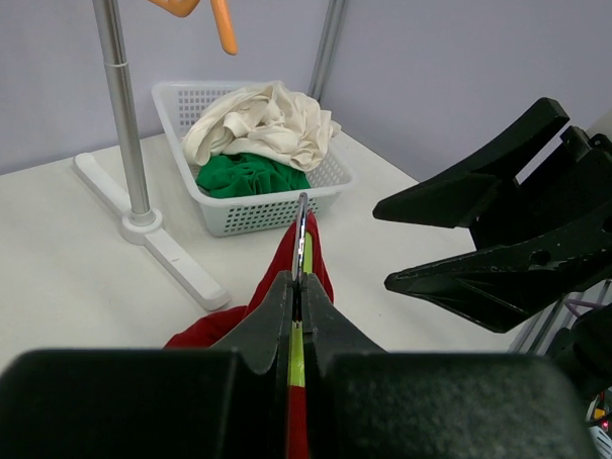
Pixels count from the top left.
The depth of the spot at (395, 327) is 21.8 inches.
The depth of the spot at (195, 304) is 20.1 inches.
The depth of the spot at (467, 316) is 9.3 inches.
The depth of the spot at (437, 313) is 23.2 inches.
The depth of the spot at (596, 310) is 18.4 inches.
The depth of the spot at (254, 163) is 23.6 inches.
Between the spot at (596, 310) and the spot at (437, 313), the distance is 7.7 inches.
